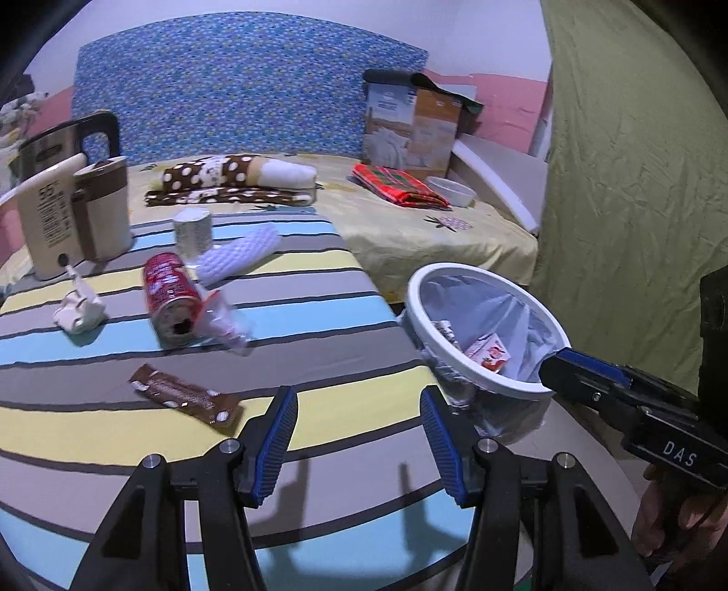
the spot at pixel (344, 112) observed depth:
48 inches
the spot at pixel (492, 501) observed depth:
2 inches
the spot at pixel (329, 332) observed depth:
10 inches
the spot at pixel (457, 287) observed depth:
17 inches
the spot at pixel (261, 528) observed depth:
5 inches
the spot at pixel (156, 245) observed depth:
12 inches
